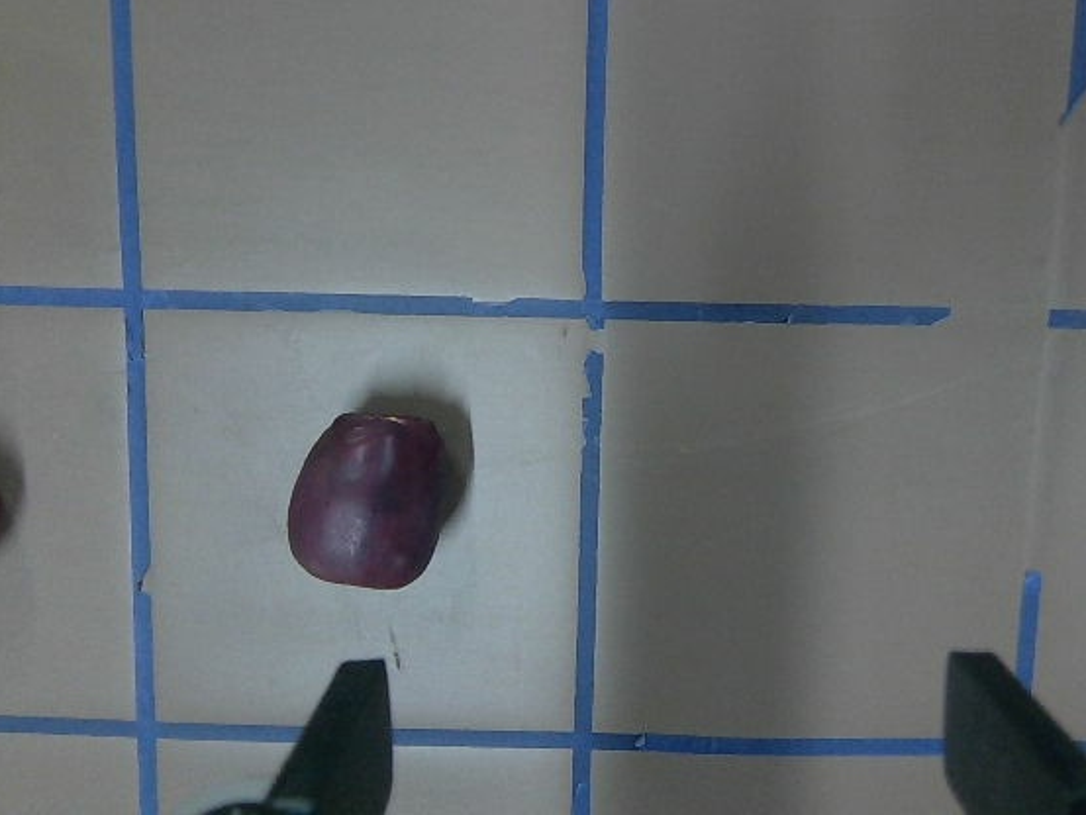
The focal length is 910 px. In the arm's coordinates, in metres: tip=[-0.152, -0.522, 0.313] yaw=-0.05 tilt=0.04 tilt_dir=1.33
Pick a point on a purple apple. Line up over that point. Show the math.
Purple apple: pixel (367, 502)
Where the gripper would land: (615, 412)
Gap right in the image ≈ -0.118 m
Gap up in the image ≈ -0.032 m
Image right, in the arm's axes = (cos(yaw), sin(yaw)) = (cos(-0.05), sin(-0.05)) = (0.999, -0.050)
Image up, in the arm's axes = (-sin(yaw), cos(yaw)) = (0.050, 0.999)
Move = gap right × image right + gap up × image up = -0.118 × (0.999, -0.050) + (-0.032) × (0.050, 0.999) = (-0.119, -0.026) m
New position = tip + move = (-0.152, -0.522) + (-0.119, -0.026) = (-0.271, -0.548) m
Length of the move = √((-0.119)² + (-0.026)²) = 0.122 m
Lined up before moving (within 0.02 m)? 0.122 ≥ 0.02, so no
